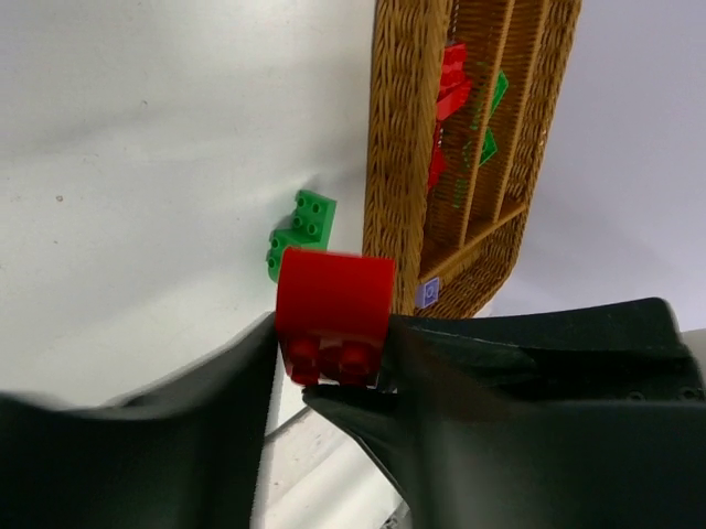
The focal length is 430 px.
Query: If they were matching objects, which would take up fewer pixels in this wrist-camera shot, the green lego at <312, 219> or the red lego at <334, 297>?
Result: the green lego
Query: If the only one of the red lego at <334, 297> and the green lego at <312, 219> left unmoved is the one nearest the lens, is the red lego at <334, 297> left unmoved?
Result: yes
